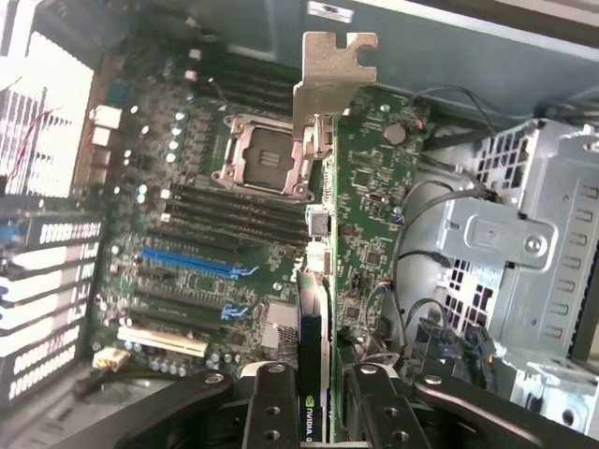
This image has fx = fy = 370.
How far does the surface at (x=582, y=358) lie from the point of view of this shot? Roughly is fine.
about 29 centimetres
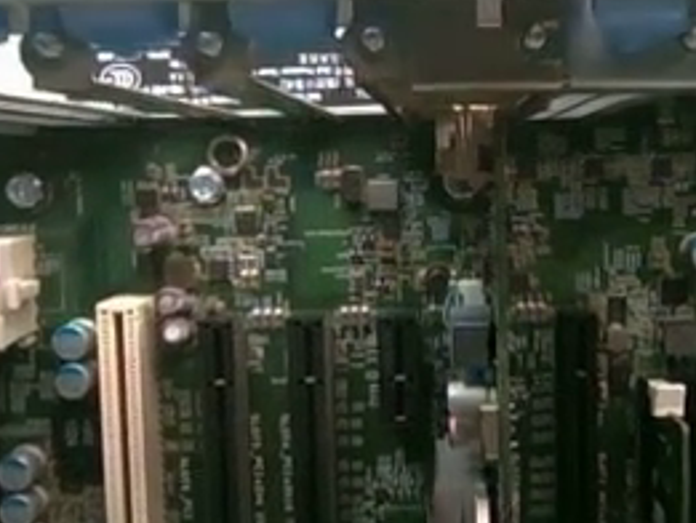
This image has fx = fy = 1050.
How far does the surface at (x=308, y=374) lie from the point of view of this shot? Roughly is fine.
about 24 centimetres
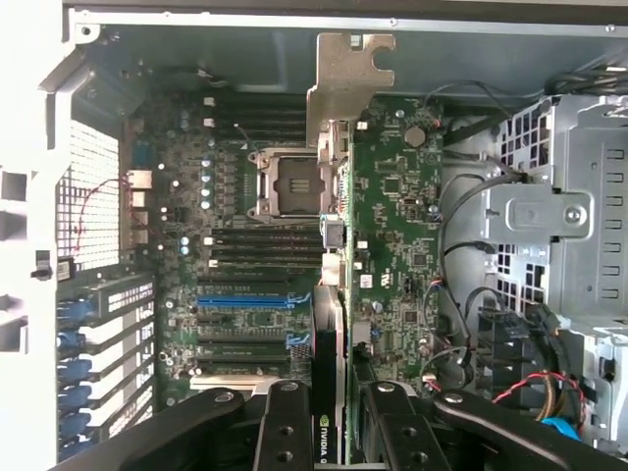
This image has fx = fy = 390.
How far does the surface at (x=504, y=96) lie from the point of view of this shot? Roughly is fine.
about 38 centimetres
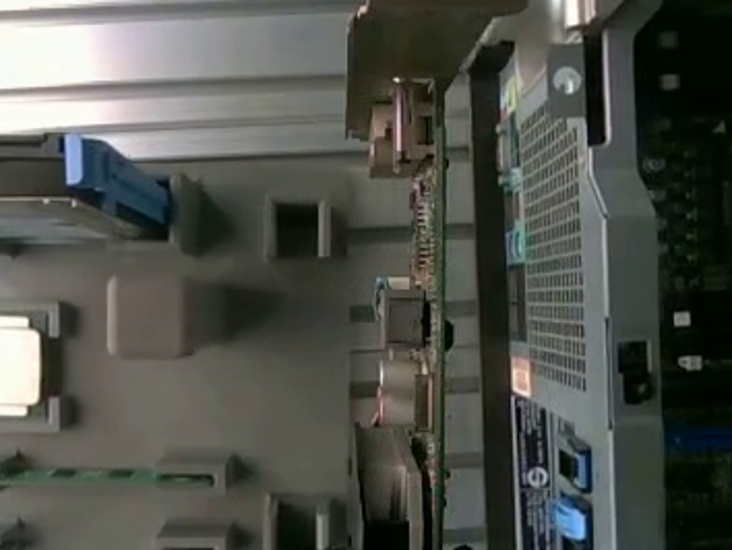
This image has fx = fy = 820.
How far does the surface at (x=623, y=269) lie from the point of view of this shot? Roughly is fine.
about 25 centimetres
